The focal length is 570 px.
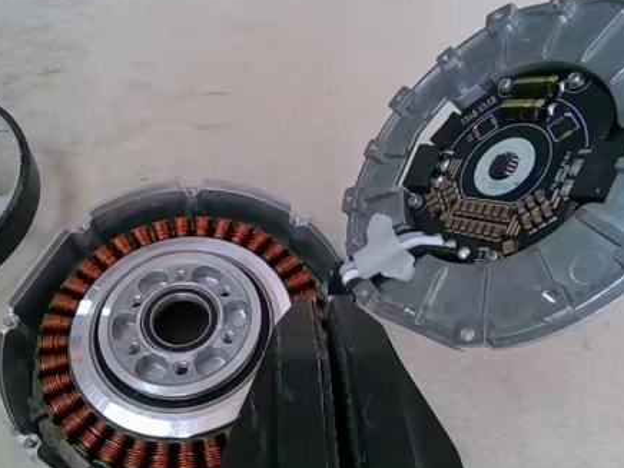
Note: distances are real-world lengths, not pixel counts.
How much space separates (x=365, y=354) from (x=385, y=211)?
8.0 centimetres

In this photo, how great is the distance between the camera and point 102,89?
0.248 meters

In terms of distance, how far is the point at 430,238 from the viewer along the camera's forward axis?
5.45 inches

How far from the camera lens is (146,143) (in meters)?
0.225

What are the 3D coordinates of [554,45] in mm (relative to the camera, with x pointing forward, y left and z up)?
(139, -57, 45)

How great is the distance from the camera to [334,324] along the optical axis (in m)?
0.086

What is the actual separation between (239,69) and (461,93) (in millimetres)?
134

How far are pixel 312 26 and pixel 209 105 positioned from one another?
0.261ft

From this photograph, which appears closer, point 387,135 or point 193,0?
point 387,135

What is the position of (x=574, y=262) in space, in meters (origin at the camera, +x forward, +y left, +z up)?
(0.107, -0.047, -0.005)

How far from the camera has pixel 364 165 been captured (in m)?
0.169

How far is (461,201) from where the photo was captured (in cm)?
13.9

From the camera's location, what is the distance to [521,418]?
16.1cm

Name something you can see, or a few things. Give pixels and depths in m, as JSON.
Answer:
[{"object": "motor housing", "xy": [172, 321], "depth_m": 0.150}, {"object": "lid", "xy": [538, 178], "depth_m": 0.128}]

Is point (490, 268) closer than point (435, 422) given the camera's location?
No

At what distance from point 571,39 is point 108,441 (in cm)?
14.2

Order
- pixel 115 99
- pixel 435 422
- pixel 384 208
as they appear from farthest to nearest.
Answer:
pixel 115 99
pixel 384 208
pixel 435 422

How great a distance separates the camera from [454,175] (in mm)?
147
